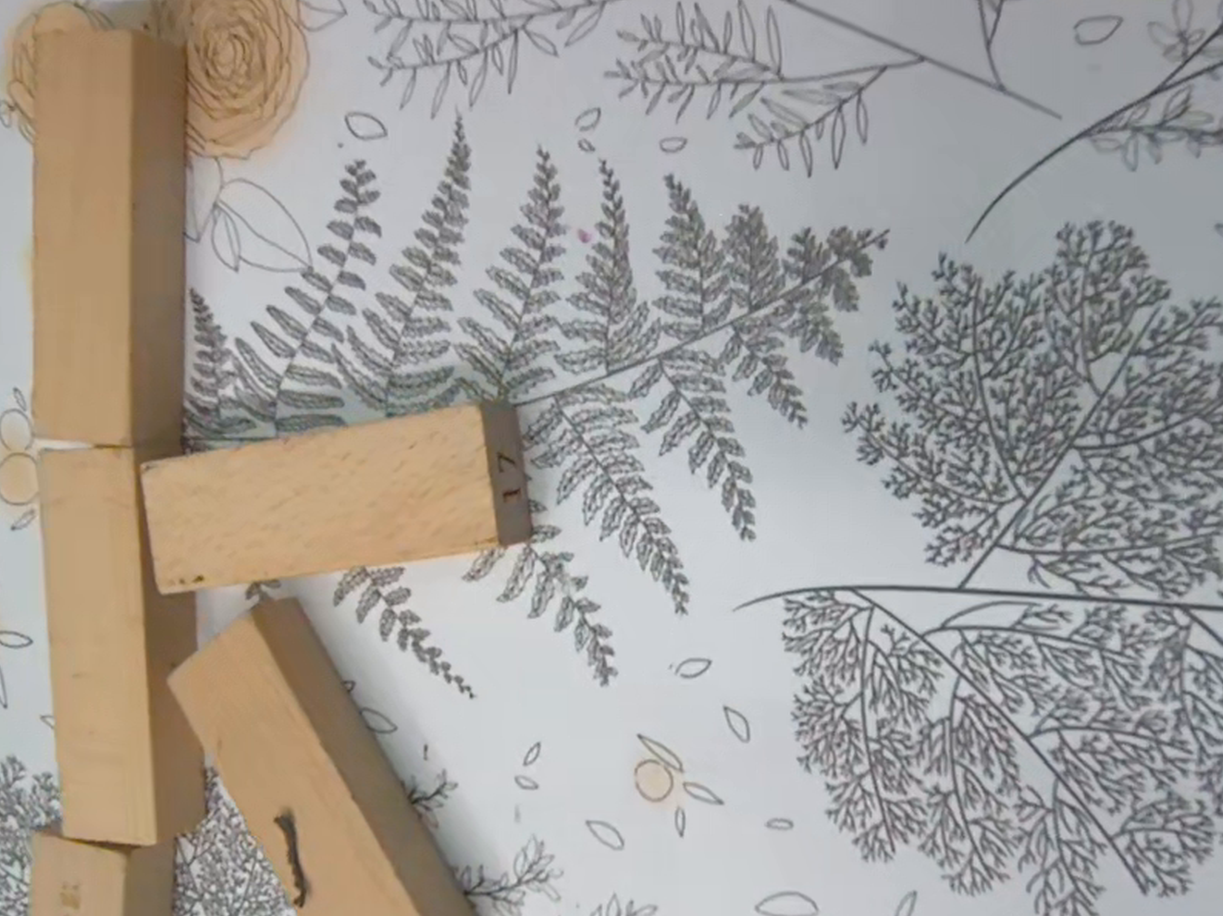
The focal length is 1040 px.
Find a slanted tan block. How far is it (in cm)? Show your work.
Pixel: (117, 628)
Endpoints: (111, 448), (134, 843)
Apparent size = sqrt((134 - 111)^2 + (843 - 448)^2) = 396 px
True size ≈ 7.6 cm
Distance from the camera = focal length * true size / apparent size = 1040 * 7.6 / 396 = 20.0 cm
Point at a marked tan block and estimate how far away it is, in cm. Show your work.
Pixel: (322, 802)
Endpoints: (259, 845), (392, 770)
Apparent size = sqrt((392 - 259)^2 + (845 - 770)^2) = 153 px
True size ≈ 3.0 cm
Distance from the camera = focal length * true size / apparent size = 1040 * 3.0 / 153 = 20.4 cm
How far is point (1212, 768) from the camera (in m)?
0.17
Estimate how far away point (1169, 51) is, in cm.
16.5
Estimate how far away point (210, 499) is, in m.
0.20
